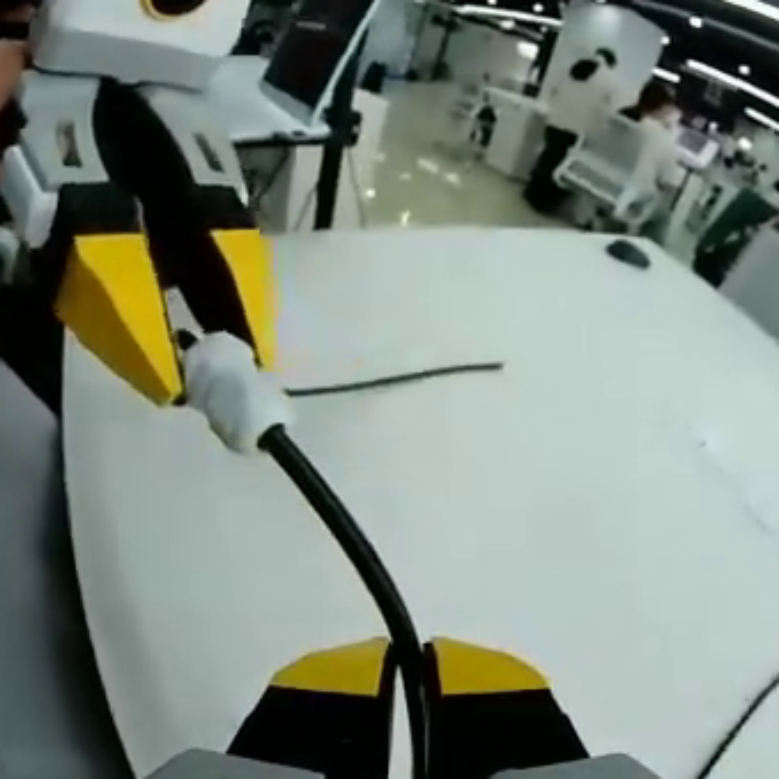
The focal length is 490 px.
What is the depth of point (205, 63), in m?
0.146
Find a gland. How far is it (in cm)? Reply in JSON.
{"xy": [226, 389], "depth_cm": 11.1}
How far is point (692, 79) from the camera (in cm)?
217.7
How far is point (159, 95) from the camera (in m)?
0.143
